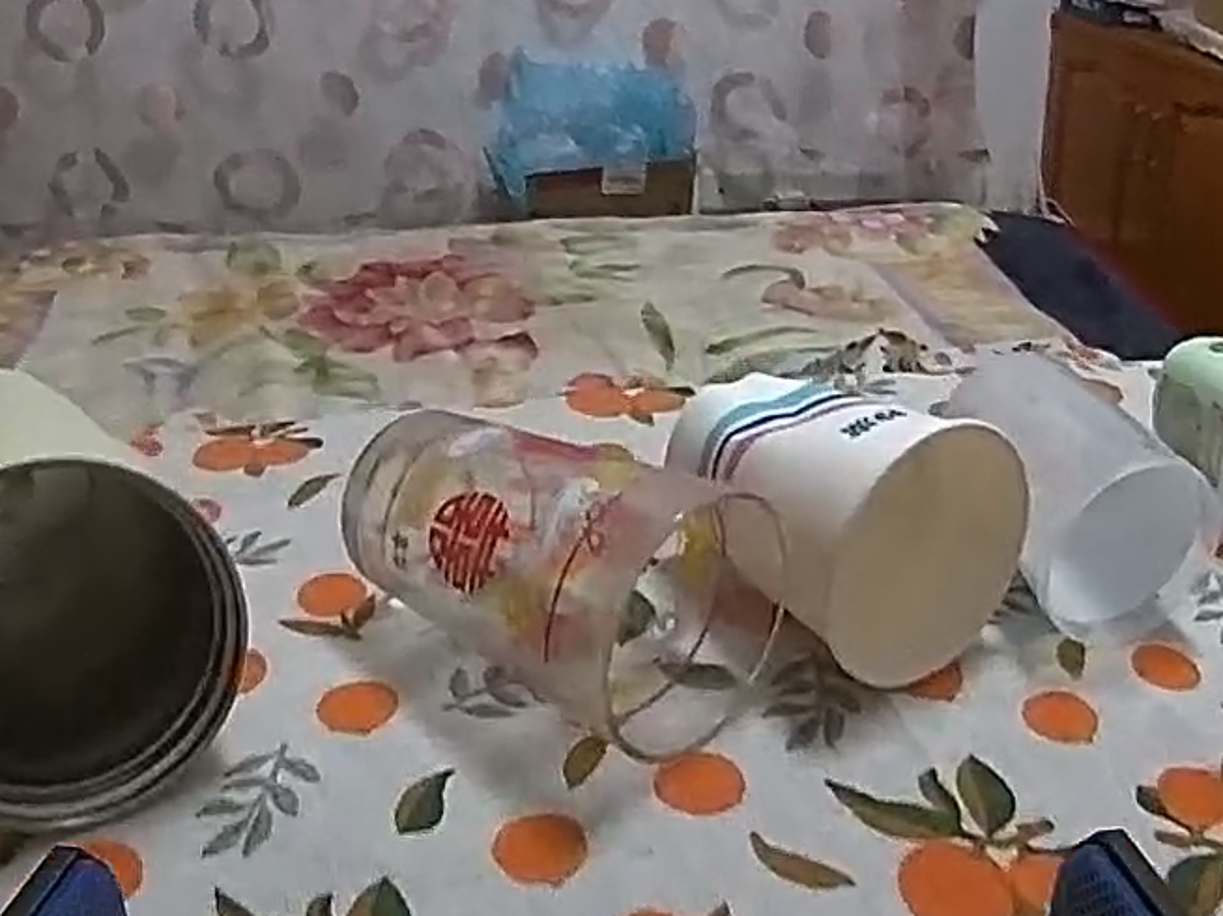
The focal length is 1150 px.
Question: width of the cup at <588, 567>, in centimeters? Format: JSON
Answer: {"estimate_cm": 5.6}

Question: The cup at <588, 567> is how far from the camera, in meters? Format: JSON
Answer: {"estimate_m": 0.245}

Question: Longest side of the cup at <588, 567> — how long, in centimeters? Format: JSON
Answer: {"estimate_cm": 11.9}

